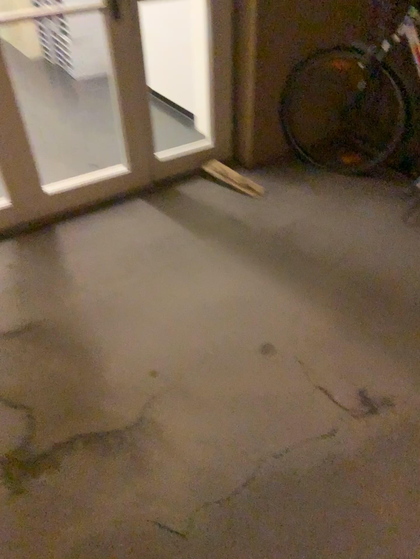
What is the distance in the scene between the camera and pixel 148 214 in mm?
2312

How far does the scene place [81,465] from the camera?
4.57 ft

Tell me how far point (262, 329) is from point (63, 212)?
122 centimetres

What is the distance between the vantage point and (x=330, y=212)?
7.84 ft

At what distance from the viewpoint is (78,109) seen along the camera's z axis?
11.1ft

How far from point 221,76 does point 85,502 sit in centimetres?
239

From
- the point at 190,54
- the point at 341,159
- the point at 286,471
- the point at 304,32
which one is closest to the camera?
the point at 286,471

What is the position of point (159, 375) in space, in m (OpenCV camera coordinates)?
(-0.17, 0.36, 1.63)

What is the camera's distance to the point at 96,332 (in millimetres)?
1798

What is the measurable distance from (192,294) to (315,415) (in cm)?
69

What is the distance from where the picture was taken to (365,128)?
3012 millimetres

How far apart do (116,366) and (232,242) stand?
819mm

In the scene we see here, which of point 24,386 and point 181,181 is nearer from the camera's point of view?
point 24,386

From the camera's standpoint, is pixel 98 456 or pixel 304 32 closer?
pixel 98 456

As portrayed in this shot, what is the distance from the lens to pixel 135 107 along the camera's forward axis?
2.37m

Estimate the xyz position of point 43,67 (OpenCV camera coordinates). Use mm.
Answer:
(-1441, -1797, 4055)

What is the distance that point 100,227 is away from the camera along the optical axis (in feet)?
7.43

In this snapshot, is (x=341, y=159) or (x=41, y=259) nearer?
(x=41, y=259)

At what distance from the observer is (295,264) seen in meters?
2.07

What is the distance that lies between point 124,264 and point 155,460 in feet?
3.05

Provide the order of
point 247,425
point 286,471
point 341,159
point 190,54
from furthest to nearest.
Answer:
point 190,54, point 341,159, point 247,425, point 286,471

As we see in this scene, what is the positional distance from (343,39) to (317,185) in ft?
2.66

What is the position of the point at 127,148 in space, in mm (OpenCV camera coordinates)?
(-435, -663, 2463)
